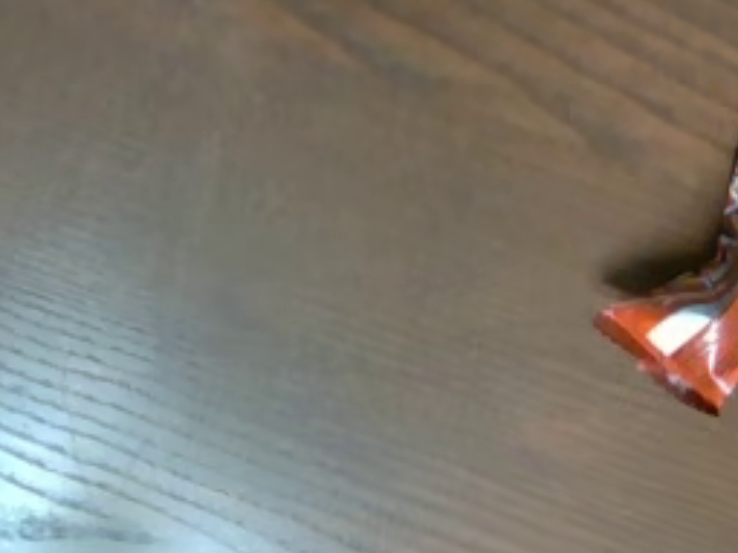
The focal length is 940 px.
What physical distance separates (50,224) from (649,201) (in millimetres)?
216

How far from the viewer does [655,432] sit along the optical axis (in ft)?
1.192

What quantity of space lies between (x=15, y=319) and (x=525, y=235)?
184mm

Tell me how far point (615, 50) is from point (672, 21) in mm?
24

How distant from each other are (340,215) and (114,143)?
83 mm

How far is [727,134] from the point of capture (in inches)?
13.90

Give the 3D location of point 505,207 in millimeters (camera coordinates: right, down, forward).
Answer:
(48, -25, 344)

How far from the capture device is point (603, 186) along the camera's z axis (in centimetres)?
34.8

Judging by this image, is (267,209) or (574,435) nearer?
(267,209)

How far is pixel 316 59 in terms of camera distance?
1.072 feet

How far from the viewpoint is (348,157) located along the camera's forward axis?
1.092 feet

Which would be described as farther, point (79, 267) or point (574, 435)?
point (574, 435)

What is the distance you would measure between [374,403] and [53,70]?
164 millimetres

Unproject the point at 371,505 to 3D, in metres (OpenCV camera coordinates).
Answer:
(0.000, 0.084, 0.350)

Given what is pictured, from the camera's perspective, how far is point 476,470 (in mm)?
355

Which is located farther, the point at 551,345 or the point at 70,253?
the point at 551,345

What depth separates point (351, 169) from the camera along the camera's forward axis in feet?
1.094

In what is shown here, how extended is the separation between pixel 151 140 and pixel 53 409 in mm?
102

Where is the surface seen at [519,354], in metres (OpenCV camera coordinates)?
(0.054, 0.028, 0.351)

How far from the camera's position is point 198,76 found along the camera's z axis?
1.054 ft

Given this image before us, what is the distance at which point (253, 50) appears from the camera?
32.3cm
